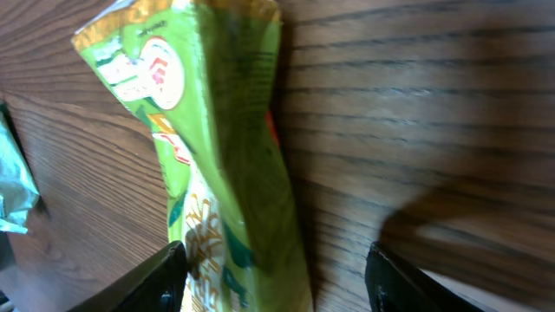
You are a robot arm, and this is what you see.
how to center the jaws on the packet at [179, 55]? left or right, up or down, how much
Left: 1.9 cm and up: 6.6 cm.

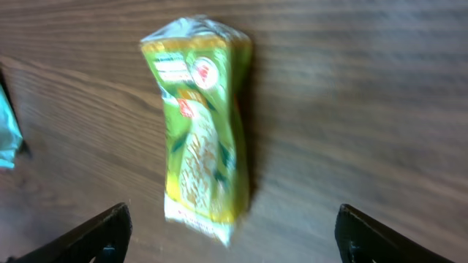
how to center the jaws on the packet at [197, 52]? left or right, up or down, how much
Left: 1.6 cm and up: 5.9 cm.

